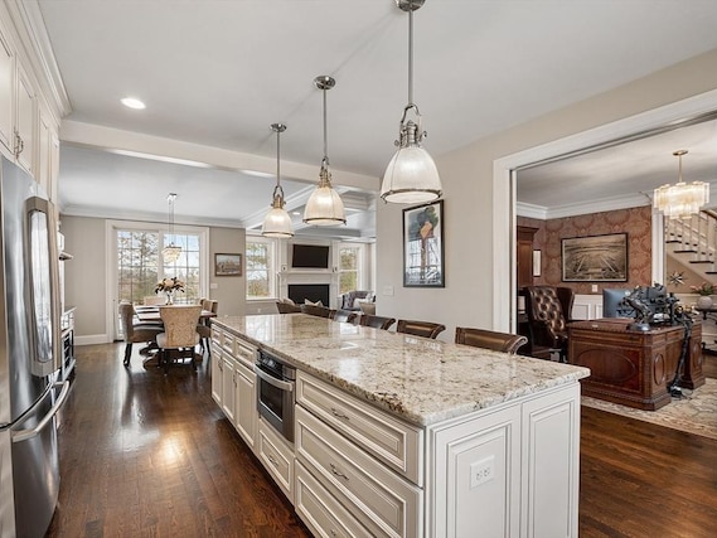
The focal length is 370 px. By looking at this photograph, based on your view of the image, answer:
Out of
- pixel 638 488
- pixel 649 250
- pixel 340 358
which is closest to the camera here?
pixel 340 358

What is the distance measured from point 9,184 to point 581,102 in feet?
11.2

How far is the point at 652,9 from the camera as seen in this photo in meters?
1.80

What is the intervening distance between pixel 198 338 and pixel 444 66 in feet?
14.5

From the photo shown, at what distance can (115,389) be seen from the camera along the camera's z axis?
412 cm

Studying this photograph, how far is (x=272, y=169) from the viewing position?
4092 mm

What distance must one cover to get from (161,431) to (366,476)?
8.00ft

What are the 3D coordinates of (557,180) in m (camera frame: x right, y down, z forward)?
(2.69, -1.19, 5.04)

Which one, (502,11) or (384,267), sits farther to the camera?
(384,267)

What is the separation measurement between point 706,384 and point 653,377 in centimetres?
146

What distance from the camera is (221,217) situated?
8185mm

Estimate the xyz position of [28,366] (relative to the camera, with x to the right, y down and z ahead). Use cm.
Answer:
(-141, 41, 159)

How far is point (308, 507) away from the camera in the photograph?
5.59ft

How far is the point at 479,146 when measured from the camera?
3.55m

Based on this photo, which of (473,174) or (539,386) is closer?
(539,386)

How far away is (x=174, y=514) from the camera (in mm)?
1971

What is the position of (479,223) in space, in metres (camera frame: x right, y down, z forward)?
(1.15, -0.43, 3.53)

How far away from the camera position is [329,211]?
263cm

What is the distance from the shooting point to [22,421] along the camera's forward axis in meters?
1.54

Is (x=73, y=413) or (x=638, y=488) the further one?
(x=73, y=413)

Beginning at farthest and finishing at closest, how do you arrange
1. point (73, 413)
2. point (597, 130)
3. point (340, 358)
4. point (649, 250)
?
point (649, 250) > point (73, 413) > point (597, 130) > point (340, 358)

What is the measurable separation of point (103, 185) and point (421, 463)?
5.98m

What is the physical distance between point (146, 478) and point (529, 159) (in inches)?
142
